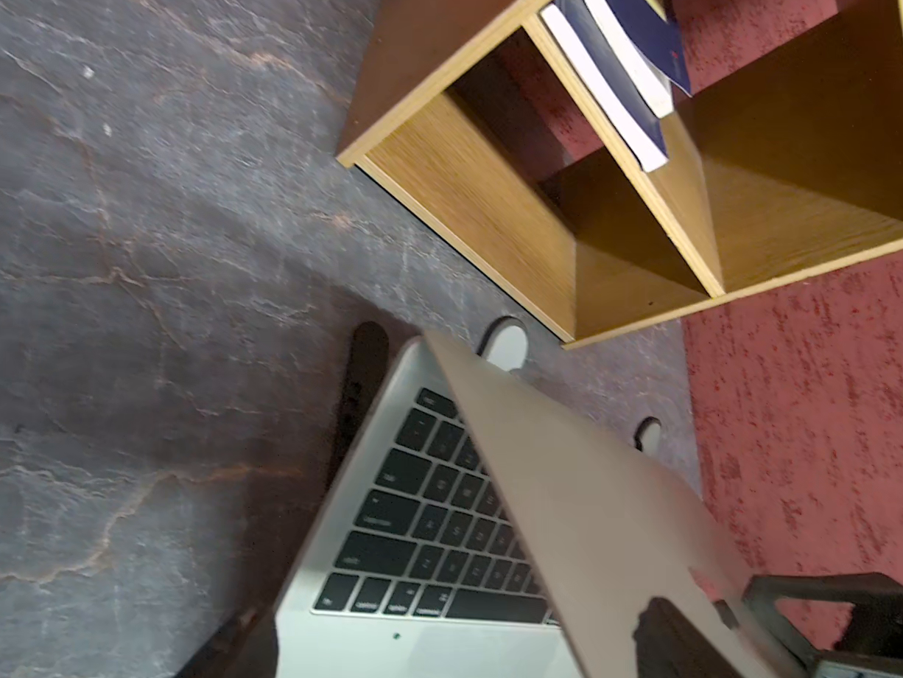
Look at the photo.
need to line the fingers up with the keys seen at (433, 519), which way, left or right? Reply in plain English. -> Left, I think.
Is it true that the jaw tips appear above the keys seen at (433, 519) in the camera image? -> No.
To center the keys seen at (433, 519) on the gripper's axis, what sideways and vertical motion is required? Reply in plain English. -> Move the gripper 10 mm to the left and 90 mm down.
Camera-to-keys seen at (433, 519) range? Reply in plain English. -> It's roughly 238 mm from the lens.
